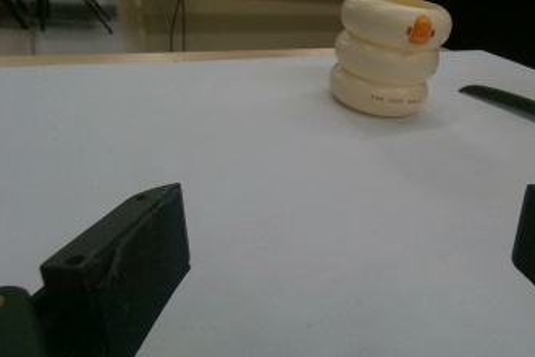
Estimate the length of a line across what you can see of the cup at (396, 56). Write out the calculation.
True span ≈ 9.9 cm
Edges: (335, 46), (438, 64)
Apparent span = √((438 - 335)² + (64 - 46)²) = 105 px
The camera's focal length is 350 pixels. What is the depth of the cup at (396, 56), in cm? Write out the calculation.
Depth = focal length · true span / apparent span = 350 · 9.9 / 105 = 33.0 cm
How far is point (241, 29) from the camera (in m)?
1.582
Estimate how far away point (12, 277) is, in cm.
14.7
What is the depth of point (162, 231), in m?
0.079
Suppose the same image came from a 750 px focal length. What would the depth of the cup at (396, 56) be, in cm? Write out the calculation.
Depth = focal length · true span / apparent span = 750 · 9.9 / 105 = 70.7 cm
